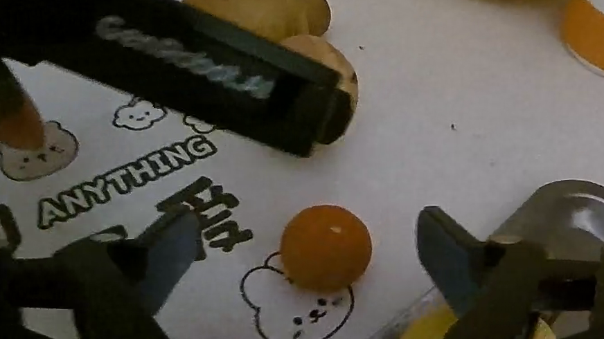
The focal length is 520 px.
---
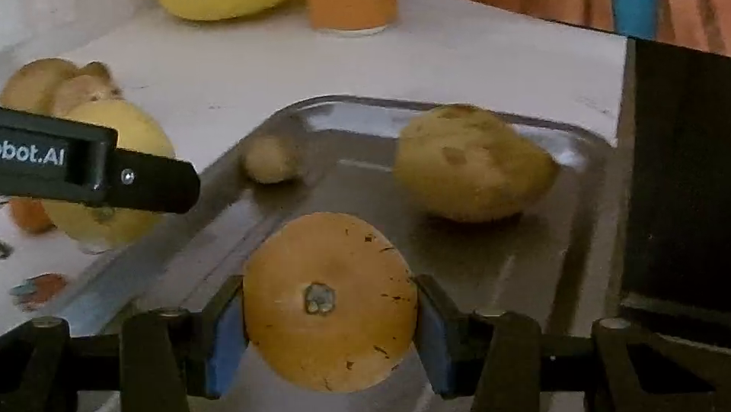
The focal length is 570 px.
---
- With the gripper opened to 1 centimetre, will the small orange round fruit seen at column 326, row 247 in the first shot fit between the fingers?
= no
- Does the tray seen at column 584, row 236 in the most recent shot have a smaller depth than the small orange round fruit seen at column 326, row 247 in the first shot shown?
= no
